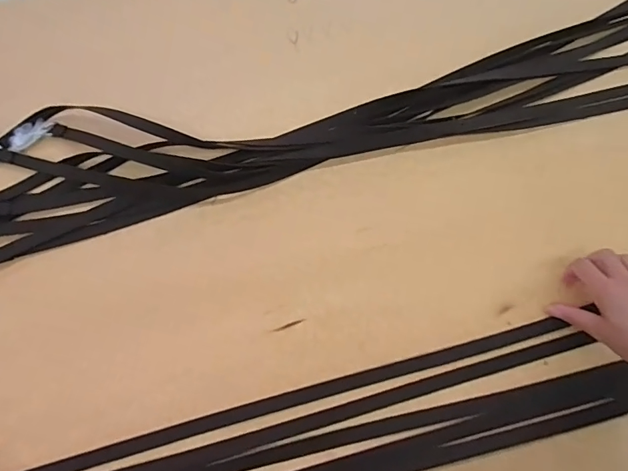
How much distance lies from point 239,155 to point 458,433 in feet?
1.289

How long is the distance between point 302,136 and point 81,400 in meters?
0.383

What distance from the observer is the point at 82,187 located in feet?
1.768

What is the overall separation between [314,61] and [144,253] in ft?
1.084

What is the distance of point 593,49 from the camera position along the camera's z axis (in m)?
0.619

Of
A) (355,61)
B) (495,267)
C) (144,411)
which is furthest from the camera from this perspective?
(355,61)

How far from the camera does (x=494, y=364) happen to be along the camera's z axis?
0.517 meters

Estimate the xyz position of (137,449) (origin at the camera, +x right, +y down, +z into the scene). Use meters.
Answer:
(-0.180, 0.213, 0.480)

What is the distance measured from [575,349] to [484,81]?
0.347 metres

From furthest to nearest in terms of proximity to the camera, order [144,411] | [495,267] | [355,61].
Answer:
[355,61] > [495,267] > [144,411]

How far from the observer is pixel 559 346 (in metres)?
0.522

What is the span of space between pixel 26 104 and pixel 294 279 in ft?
1.323

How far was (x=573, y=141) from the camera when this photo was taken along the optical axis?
0.596 m

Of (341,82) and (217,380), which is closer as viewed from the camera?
(217,380)

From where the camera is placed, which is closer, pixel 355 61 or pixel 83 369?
pixel 83 369

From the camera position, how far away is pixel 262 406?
1.622ft

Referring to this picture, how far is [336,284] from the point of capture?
0.531 metres

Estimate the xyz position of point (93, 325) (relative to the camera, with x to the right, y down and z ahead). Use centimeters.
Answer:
(-23.9, 9.5, 49.9)

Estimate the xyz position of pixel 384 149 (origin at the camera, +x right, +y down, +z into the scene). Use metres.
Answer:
(0.089, -0.112, 0.573)

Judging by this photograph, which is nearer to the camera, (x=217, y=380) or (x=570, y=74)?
(x=217, y=380)

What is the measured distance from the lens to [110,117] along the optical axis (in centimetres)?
54.9

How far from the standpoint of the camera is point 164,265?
1.709 feet

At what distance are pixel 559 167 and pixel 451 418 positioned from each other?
0.338 m
